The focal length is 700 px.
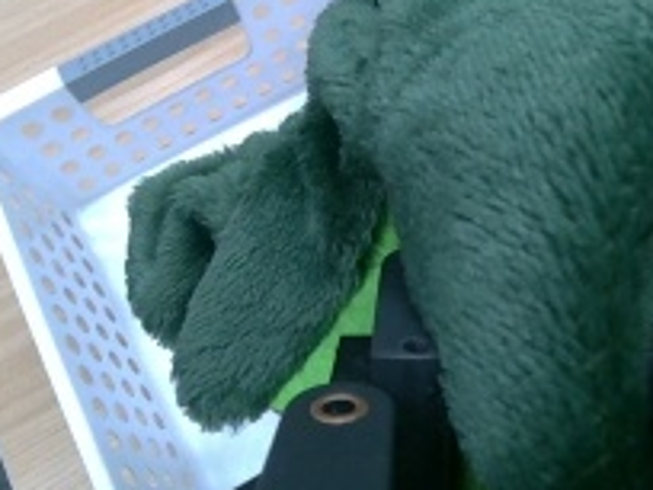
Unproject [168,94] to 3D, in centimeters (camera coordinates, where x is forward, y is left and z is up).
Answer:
(36.4, 7.8, 7.5)

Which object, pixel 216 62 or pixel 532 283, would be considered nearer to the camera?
pixel 532 283

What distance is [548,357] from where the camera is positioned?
0.206ft

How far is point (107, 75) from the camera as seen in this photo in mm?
314

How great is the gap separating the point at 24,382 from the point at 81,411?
4.24 inches

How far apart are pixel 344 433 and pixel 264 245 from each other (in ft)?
0.120

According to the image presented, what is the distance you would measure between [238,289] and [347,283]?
15 mm

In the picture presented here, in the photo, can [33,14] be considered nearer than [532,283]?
No

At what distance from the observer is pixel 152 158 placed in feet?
1.187

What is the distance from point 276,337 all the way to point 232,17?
0.815 feet

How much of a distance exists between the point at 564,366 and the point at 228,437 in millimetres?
267

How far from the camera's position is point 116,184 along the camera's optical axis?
364 mm

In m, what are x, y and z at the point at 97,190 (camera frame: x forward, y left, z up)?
(0.362, 0.111, 0.027)

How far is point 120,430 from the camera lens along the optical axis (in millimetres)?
267

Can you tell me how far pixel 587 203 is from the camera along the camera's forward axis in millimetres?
61

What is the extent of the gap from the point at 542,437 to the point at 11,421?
322 millimetres

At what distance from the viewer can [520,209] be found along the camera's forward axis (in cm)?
6.3

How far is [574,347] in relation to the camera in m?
0.062

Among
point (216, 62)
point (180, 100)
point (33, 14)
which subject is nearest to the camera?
point (180, 100)

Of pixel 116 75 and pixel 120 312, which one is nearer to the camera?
pixel 116 75

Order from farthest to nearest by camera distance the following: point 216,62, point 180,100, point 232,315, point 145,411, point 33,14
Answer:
point 33,14 > point 216,62 > point 180,100 > point 145,411 > point 232,315

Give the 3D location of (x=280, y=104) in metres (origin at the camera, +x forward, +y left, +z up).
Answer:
(0.369, 0.023, 0.073)

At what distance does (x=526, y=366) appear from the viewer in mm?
63
